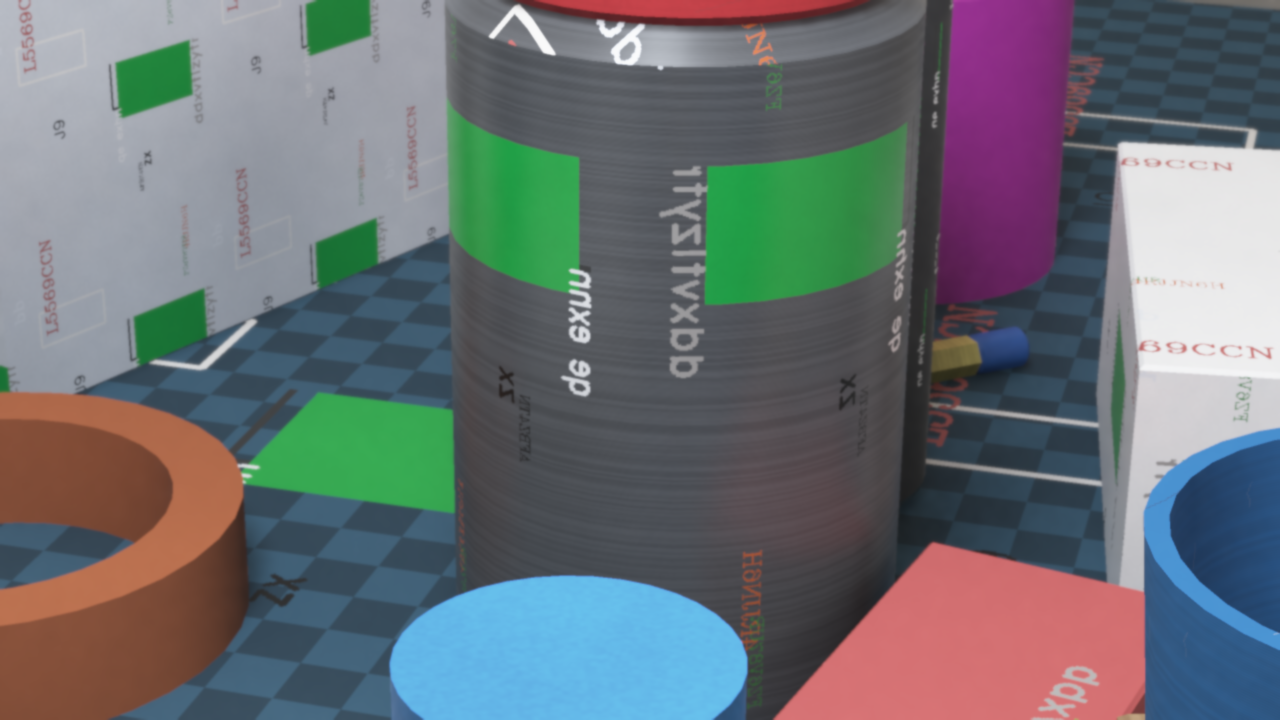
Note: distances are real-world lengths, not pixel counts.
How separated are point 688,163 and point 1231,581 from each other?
0.124 metres

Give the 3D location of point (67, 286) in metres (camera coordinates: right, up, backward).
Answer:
(-0.131, 0.017, -0.603)

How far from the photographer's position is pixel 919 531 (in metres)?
0.555

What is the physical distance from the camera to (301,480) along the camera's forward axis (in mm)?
574

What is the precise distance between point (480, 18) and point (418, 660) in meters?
0.225

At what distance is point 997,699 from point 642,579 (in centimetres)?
6.5

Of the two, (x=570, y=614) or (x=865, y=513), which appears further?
(x=865, y=513)

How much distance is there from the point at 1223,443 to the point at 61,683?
23.4 cm

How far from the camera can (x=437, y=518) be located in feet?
1.831

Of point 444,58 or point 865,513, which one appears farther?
point 444,58

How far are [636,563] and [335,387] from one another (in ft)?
0.617

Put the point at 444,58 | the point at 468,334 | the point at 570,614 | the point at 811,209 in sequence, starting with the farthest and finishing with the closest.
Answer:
the point at 444,58, the point at 468,334, the point at 811,209, the point at 570,614

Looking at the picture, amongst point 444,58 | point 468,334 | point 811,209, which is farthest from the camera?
point 444,58

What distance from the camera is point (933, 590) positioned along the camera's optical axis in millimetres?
456

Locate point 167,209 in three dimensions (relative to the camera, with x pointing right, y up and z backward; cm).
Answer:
(-11.2, 3.6, -62.3)

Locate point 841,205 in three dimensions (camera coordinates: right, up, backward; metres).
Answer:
(0.033, 0.025, -0.431)

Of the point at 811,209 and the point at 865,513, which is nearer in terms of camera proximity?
the point at 811,209

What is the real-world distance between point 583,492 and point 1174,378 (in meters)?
0.113

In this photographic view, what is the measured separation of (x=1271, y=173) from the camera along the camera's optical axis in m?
0.575

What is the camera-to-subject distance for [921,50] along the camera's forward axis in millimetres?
443

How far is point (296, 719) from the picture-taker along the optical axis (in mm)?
483

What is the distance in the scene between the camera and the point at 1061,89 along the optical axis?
0.671m

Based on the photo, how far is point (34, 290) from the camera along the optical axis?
23.43 inches
